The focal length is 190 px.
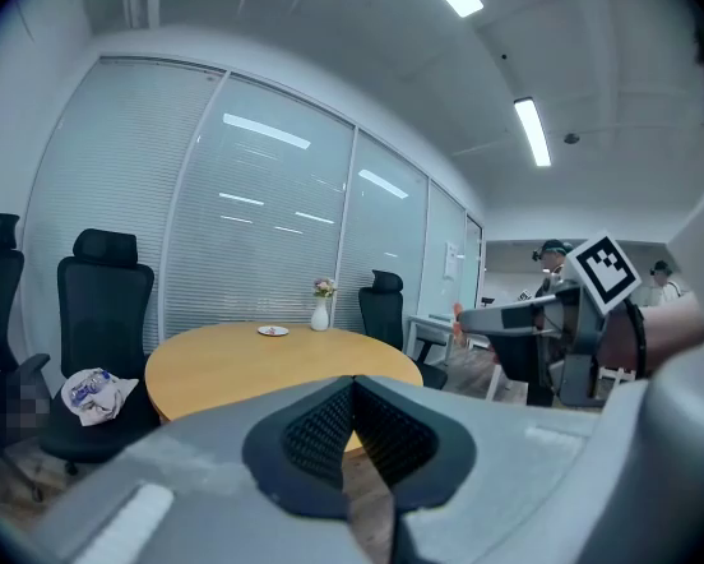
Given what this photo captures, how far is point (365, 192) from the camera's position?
1469 mm

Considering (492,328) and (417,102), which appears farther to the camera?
(417,102)

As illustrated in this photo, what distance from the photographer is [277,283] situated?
114.0 centimetres

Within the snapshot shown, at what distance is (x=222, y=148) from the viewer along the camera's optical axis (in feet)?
2.775

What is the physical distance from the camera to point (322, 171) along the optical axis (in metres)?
1.241

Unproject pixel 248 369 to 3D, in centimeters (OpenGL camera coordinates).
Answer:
(-31.7, -27.2, -52.0)

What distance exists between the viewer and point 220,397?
364 millimetres

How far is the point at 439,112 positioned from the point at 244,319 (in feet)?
10.950

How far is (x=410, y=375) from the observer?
625mm

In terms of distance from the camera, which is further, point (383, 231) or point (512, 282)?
point (512, 282)

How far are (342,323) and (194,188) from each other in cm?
130.3

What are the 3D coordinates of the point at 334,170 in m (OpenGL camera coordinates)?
(-0.123, 0.829, -1.296)

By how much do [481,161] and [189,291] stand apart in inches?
176.40

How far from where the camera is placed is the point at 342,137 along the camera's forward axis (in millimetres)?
1306

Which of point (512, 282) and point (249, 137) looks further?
point (512, 282)

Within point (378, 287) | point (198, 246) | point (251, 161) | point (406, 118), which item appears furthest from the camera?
point (406, 118)

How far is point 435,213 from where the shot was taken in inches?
83.04

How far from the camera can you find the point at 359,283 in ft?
4.907

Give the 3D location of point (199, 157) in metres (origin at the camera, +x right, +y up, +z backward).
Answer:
(-0.852, 0.697, -0.780)

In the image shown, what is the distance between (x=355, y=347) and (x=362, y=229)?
3.119 feet

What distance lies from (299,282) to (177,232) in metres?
0.771

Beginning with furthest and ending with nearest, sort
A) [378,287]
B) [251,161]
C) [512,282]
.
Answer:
[512,282] → [378,287] → [251,161]

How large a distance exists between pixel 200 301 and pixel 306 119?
1.421 m
